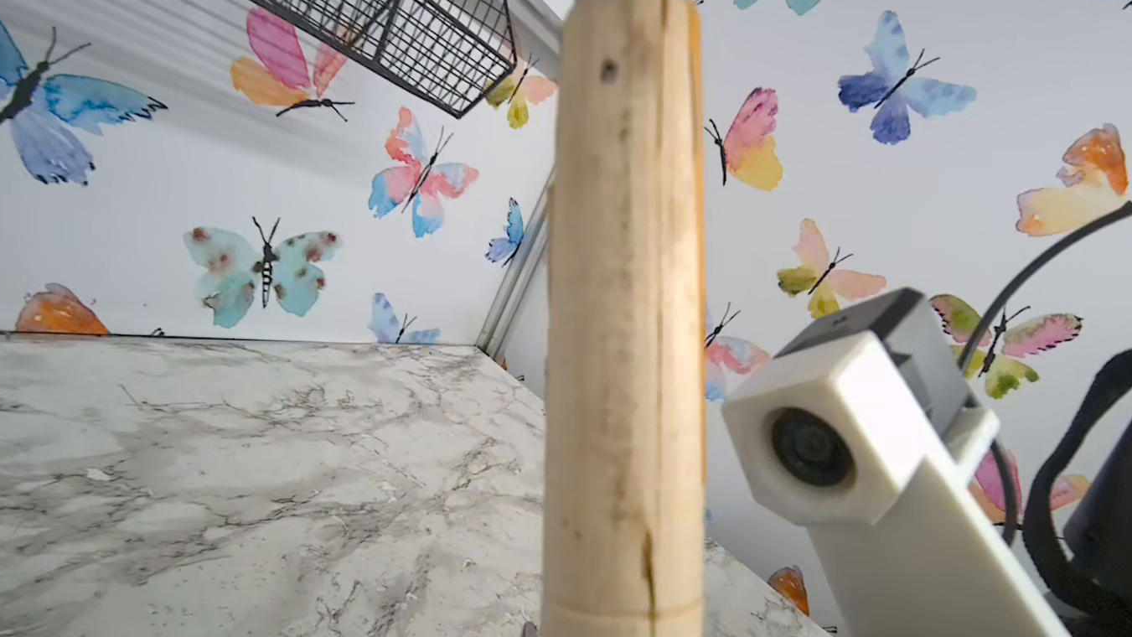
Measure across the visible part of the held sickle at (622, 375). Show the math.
Actual size: about 2.0 cm
Edge pixels: (546, 375), (703, 375)
Size in pixels = 703 - 546 = 157 px
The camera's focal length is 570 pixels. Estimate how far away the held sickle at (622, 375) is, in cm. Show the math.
Depth = focal length * actual size / size in pixels = 570 * 2.0 / 157 = 7.3 cm
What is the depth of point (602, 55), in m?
0.069
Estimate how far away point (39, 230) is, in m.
0.399
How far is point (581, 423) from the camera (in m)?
0.069
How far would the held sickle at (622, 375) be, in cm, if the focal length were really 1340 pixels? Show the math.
Depth = focal length * actual size / size in pixels = 1340 * 2.0 / 157 = 17.1 cm
